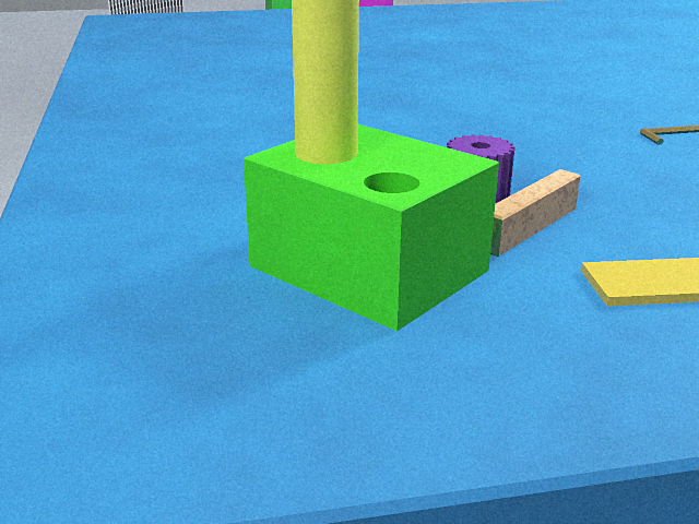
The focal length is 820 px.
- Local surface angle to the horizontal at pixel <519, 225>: 90°
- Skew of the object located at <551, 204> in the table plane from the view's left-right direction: 48°
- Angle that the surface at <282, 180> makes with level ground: 90°
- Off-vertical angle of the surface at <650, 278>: 90°
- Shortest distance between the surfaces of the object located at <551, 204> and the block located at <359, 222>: 0.4 inches
